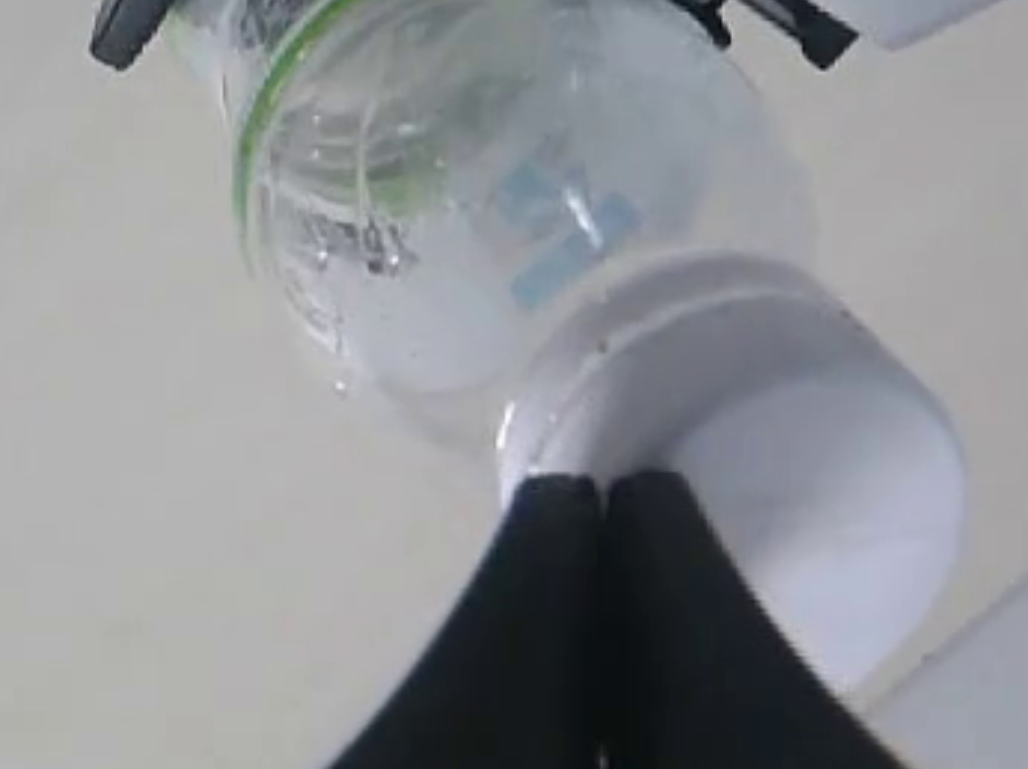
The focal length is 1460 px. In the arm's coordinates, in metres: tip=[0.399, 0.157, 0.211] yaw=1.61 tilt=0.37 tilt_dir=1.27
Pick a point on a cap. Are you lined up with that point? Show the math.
Cap: pixel (818, 473)
Going straight down, the gripper lands at: (473, 334)
Gap right in the picture: about 0.017 m
Gap up in the picture: about 0.007 m (measured parallel to the ground, though from here the point appears below the landing spot)
Picture right, in the arm's axes = (cos(yaw), sin(yaw)) = (cos(1.61), sin(1.61)) = (-0.039, 0.999)
Picture up, in the arm's axes = (-sin(yaw), cos(yaw)) = (-0.999, -0.039)
Move = gap right * picture right + gap up * picture up = 0.017 * (-0.039, 0.999) + 0.007 * (-0.999, -0.039) = (-0.008, 0.017) m
Goal = tip + move = (0.399, 0.157) + (-0.008, 0.017) = (0.391, 0.174) m
Distance to move = sqrt((-0.008)^2 + 0.017^2) = 0.019 m
Lined up (within 0.02 m)? 0.019 < 0.02, so yes
